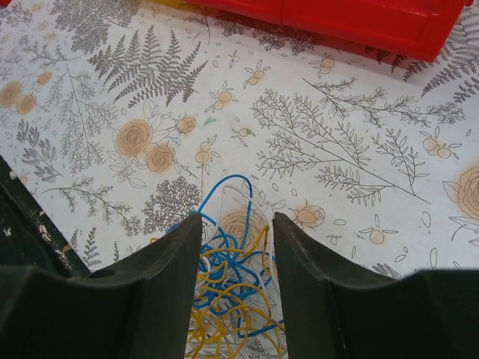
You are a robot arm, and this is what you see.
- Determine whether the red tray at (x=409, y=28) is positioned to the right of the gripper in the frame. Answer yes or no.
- Yes
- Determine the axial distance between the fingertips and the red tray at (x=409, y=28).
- 0.126 meters
